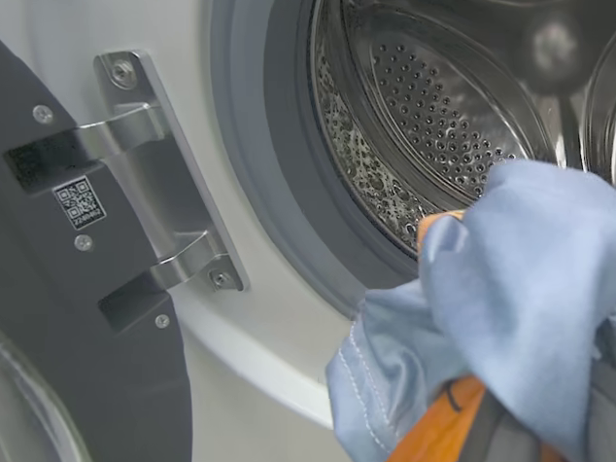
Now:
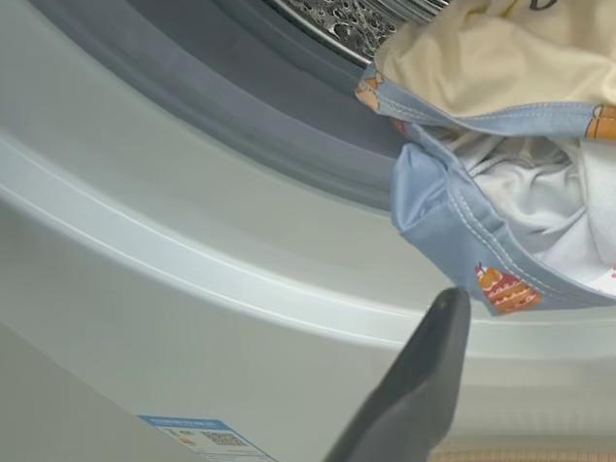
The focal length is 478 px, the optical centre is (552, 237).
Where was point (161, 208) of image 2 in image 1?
[320, 373]
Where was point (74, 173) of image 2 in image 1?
[272, 353]
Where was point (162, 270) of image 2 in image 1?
[315, 415]
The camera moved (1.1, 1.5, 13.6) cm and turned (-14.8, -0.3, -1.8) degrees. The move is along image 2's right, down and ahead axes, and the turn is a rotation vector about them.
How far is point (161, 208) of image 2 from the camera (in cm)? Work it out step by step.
Same point in image 1: (320, 373)
Lens distortion: too large to triangulate
Depth ≈ 20.3 cm
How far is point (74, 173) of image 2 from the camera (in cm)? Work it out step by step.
Same point in image 1: (272, 353)
Lens distortion: too large to triangulate
Depth ≈ 18.8 cm
